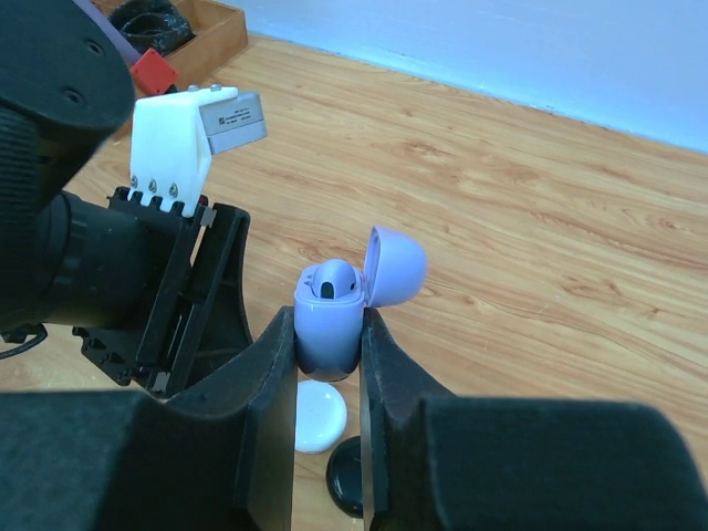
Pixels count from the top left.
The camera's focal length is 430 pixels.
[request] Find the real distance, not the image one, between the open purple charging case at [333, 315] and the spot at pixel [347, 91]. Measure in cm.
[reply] Somewhere around 51.3 cm.
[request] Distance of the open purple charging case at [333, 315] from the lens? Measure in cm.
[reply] 11.6 cm.
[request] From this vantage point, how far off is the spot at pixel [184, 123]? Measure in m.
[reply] Depth: 0.196 m.
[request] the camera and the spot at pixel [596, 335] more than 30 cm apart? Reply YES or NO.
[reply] YES.
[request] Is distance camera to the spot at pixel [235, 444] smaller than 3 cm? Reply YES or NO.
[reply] NO.
